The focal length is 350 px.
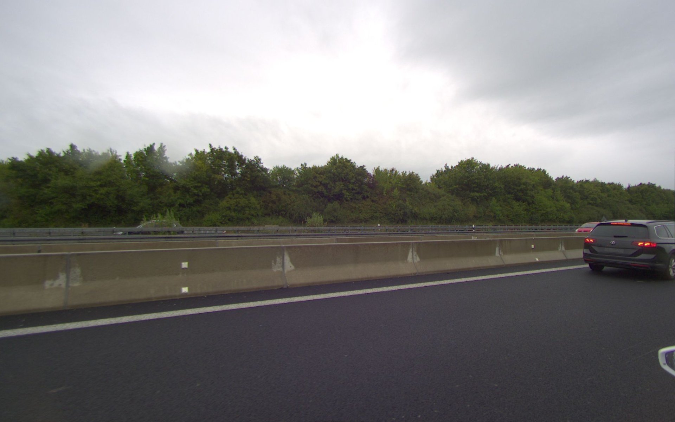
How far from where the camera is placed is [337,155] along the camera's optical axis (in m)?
61.6

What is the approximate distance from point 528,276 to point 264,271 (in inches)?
253

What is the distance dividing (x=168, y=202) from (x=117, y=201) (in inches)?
240

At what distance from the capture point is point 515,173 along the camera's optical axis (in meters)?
76.0

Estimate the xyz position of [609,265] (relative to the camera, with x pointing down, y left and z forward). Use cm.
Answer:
(122, -658, 846)

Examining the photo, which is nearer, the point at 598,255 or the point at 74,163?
the point at 598,255

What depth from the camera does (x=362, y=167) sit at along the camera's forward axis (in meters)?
61.8

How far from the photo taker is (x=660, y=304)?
19.9 ft

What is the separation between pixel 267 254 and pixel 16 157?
183 ft

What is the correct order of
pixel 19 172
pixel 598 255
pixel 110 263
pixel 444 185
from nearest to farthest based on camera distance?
pixel 110 263 → pixel 598 255 → pixel 19 172 → pixel 444 185

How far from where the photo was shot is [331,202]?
55.4 metres

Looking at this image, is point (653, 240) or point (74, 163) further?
point (74, 163)

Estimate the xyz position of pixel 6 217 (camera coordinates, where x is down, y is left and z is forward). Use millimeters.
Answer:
(433, 40922, 42406)

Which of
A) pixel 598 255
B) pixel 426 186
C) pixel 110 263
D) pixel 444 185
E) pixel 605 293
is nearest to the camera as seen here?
pixel 110 263

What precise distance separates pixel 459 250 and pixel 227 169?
153 feet

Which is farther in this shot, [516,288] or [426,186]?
[426,186]

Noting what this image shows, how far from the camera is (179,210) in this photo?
4813 cm

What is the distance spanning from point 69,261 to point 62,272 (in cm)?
16

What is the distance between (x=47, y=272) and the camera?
519 centimetres

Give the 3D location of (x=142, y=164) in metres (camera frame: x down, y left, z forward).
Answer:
(-6.73, 28.27, 49.51)

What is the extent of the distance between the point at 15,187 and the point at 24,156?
7691 mm

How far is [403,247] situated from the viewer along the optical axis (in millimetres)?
8748

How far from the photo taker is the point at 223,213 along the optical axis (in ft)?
163
